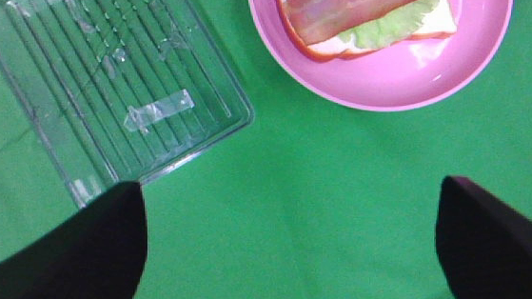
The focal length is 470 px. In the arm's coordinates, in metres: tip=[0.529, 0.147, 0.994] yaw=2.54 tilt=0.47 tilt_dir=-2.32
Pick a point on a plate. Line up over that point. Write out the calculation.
Plate: pixel (409, 75)
Going straight down, the gripper lands at: (259, 159)
Error right in the image ≈ 0.121 m
Error up in the image ≈ 0.071 m
Image right, in the arm's axes = (cos(yaw), sin(yaw)) = (cos(2.54), sin(2.54)) = (-0.824, 0.566)
Image up, in the arm's axes = (-sin(yaw), cos(yaw)) = (-0.566, -0.824)
Move = error right × image right + error up × image up = 0.121 × (-0.824, 0.566) + 0.071 × (-0.566, -0.824) = (-0.140, 0.010) m
New position = tip + move = (0.529, 0.147) + (-0.140, 0.010) = (0.389, 0.157) m
Length of the move = √((-0.140)² + 0.010²) = 0.140 m
Lined up before the move (within 0.02 m)? 0.140 ≥ 0.02, so no
